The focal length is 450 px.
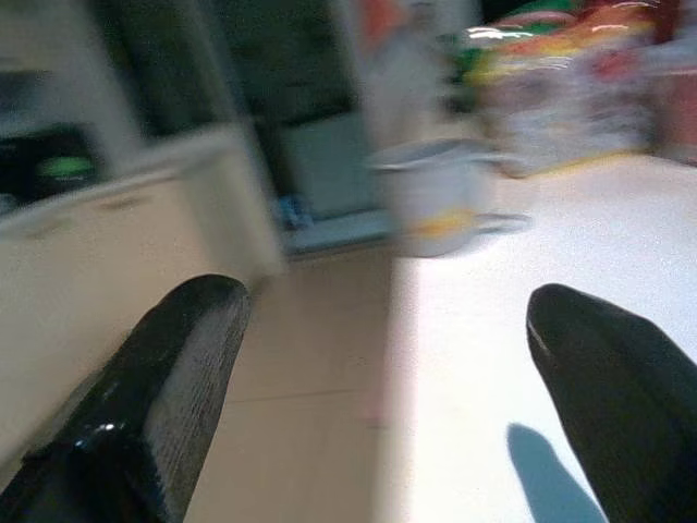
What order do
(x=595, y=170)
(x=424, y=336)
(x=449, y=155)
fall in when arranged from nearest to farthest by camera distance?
(x=424, y=336)
(x=449, y=155)
(x=595, y=170)

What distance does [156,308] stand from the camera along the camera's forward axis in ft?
0.25

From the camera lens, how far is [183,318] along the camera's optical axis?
73 mm

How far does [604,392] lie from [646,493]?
0.047 ft

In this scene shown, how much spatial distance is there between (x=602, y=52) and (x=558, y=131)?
0.257ft

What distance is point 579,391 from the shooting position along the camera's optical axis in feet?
0.26

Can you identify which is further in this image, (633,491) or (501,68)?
(501,68)

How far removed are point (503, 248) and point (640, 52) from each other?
26.1cm

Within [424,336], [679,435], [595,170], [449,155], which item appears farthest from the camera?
[595,170]

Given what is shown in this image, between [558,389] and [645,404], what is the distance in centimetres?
2.4

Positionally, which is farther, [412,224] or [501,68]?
[501,68]

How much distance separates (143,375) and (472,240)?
1.093 ft

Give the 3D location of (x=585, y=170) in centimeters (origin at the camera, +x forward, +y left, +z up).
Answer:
(44.7, -23.2, 9.0)

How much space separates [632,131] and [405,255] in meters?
0.27

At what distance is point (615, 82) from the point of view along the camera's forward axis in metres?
0.43

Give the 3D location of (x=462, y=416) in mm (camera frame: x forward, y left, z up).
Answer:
(199, -48, -70)

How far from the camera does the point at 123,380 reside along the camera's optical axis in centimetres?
6.1

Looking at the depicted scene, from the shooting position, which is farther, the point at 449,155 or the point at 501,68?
the point at 501,68

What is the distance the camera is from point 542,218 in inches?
14.64

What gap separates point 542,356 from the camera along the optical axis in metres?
0.09

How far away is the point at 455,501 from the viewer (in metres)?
0.16

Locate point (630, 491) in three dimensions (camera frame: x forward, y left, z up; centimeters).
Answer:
(6.7, -4.1, -3.5)

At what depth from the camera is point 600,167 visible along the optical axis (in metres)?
0.44
